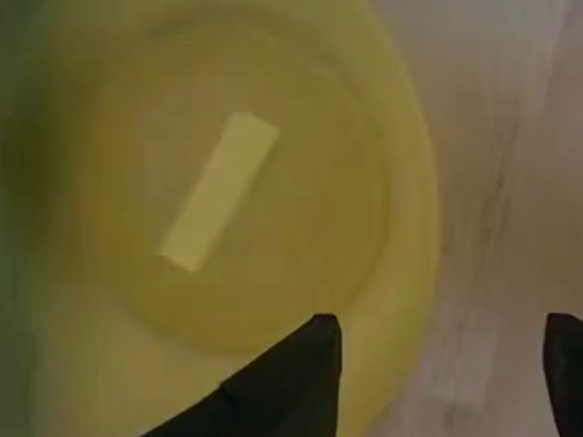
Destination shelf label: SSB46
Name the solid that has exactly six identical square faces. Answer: A solid with exactly six identical square faces is a cube.
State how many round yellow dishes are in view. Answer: There is one round yellow dish.
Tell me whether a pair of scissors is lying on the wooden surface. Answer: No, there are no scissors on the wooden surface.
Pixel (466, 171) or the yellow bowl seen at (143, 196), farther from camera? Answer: yellow bowl seen at (143, 196)
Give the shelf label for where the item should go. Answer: The item should go to the shelf labelled SSB46.
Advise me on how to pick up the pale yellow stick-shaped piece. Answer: Grip it gently across its narrow sides.
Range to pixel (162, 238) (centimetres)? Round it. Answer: 15
